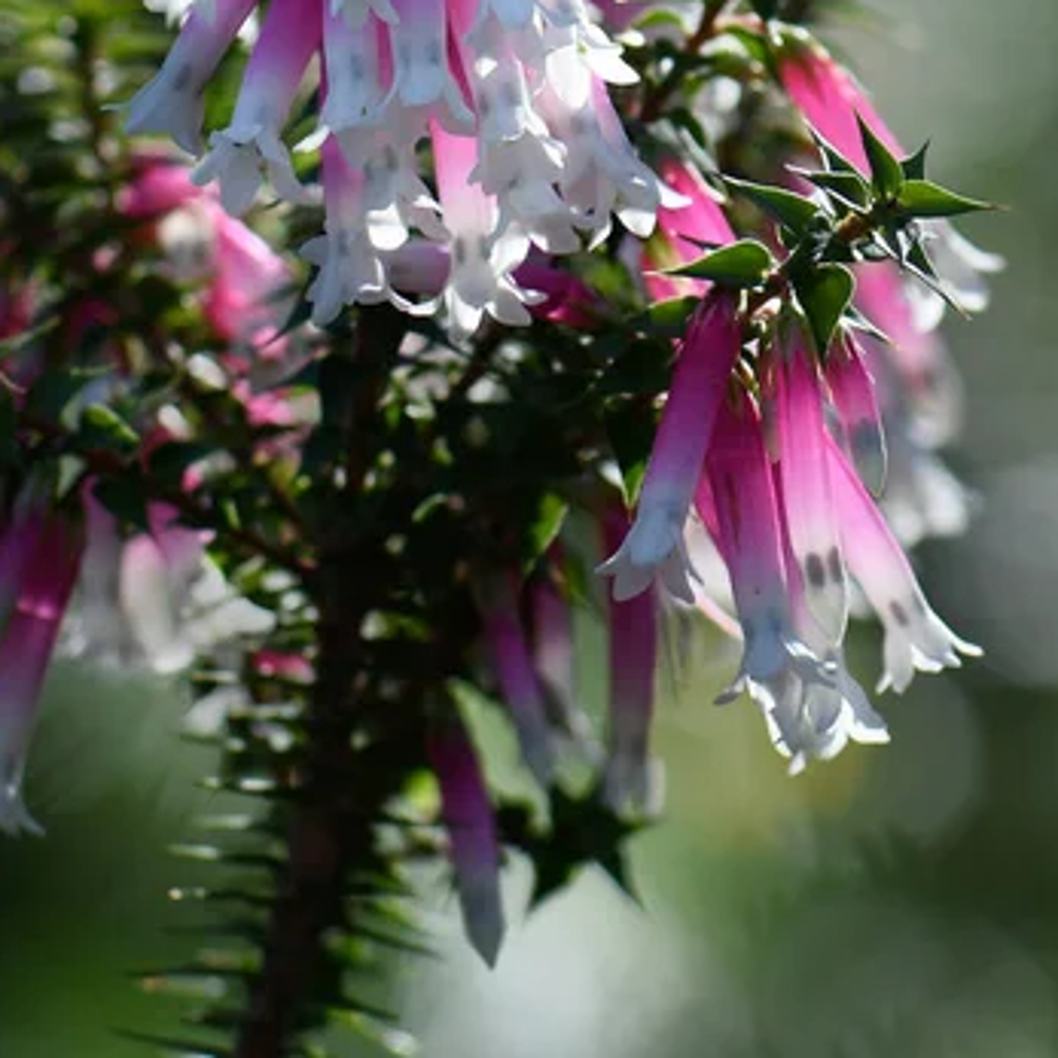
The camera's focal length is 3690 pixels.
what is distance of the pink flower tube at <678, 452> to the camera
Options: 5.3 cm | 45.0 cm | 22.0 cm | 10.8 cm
22.0 cm
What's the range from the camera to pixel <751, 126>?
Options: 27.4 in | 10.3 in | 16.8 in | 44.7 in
10.3 in
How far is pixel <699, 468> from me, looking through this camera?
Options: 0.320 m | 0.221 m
0.221 m
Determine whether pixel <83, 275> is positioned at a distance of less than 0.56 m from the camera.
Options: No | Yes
Yes
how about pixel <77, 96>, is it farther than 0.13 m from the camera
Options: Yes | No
Yes
